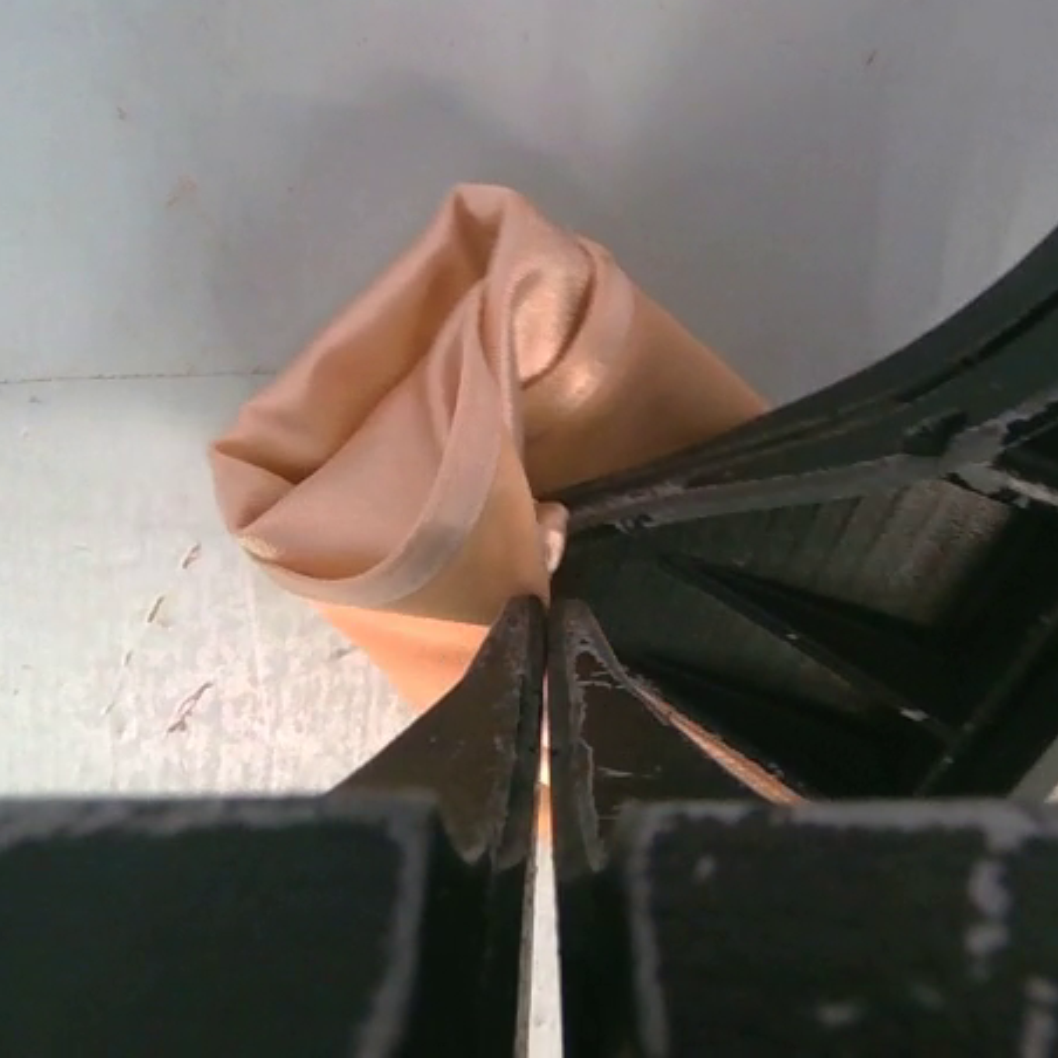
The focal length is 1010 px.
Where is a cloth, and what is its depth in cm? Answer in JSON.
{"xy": [497, 380], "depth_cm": 14.4}
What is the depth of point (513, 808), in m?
0.076
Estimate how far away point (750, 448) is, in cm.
15.5
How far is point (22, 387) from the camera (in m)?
0.152
